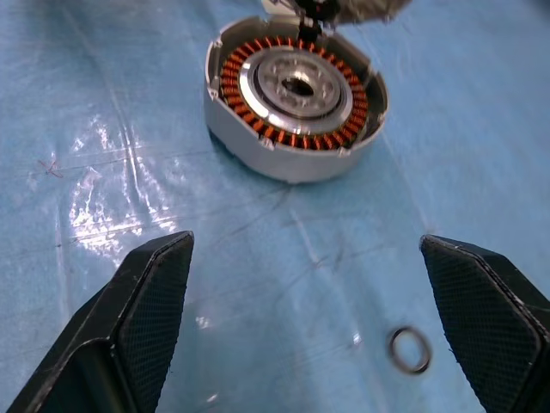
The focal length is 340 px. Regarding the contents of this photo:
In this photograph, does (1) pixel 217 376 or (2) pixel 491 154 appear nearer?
(1) pixel 217 376

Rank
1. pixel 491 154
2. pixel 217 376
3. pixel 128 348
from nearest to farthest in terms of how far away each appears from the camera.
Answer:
pixel 128 348, pixel 217 376, pixel 491 154

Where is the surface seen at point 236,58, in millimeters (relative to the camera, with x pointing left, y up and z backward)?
(16, 75, -166)

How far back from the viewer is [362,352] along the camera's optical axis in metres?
0.15

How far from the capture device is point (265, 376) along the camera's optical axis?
13.5 centimetres

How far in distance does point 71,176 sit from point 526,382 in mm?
171

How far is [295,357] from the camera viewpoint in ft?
0.46

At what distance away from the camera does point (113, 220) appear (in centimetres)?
15.0

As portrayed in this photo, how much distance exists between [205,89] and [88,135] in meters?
0.06

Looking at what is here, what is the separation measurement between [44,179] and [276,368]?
0.13 m

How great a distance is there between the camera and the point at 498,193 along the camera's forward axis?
20.4cm

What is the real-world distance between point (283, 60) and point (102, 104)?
0.10 m

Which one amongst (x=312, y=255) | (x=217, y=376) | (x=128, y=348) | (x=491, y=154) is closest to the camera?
(x=128, y=348)

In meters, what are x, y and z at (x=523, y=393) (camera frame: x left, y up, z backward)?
(-0.047, -0.034, -0.062)

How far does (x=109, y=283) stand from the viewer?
6.9 centimetres

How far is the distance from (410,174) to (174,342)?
6.38 inches

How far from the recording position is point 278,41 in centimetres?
18.1

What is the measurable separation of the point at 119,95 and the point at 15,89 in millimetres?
47

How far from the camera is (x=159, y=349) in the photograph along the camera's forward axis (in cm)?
7.5

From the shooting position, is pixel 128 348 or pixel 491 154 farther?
pixel 491 154

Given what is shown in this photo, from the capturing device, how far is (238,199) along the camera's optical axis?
165 mm

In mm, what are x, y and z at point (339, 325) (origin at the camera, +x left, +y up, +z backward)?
(-31, -51, -149)

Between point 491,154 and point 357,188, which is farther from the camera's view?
point 491,154
